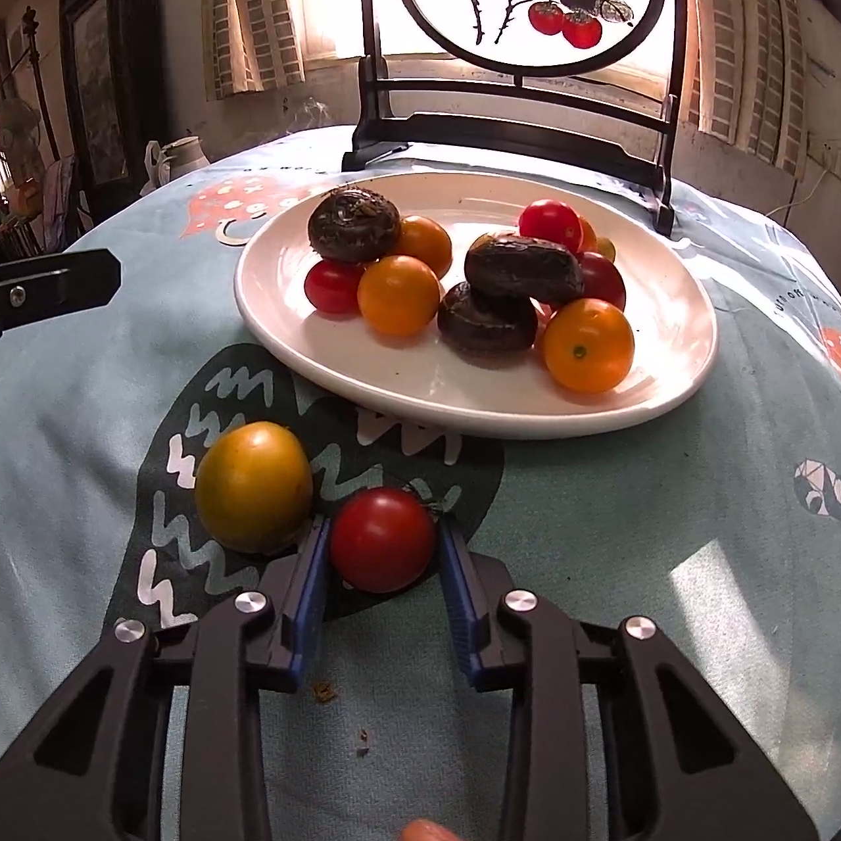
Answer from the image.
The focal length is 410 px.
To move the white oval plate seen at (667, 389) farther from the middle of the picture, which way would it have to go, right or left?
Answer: Right
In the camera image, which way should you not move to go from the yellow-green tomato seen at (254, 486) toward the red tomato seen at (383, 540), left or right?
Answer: Left
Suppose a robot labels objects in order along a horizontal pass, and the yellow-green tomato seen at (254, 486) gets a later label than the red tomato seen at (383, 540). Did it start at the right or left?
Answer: Right
